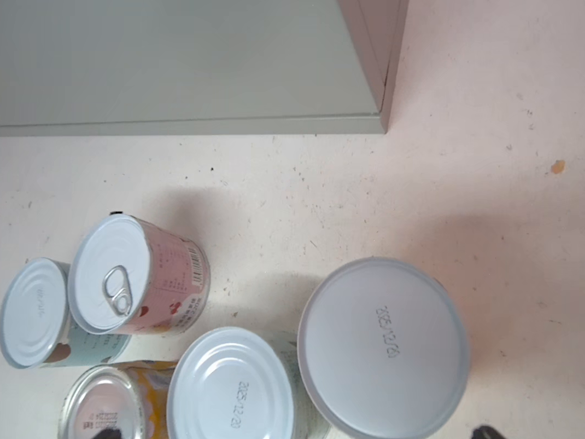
the pink-labelled can seen at [139, 274] z distance from camera:
0.23 metres
the pink-labelled can seen at [139, 274] long side:
0.10 metres
viewer distance to the short can seen at [117, 397]:
0.20 metres
